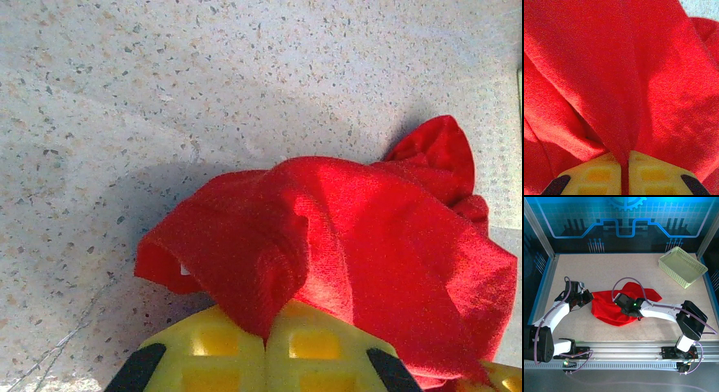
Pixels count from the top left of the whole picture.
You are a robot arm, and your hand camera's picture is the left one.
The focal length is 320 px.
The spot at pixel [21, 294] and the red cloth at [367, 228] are 175 mm apart.
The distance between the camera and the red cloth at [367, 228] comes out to 188 mm.
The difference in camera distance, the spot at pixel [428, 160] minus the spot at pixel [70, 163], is 161 mm.
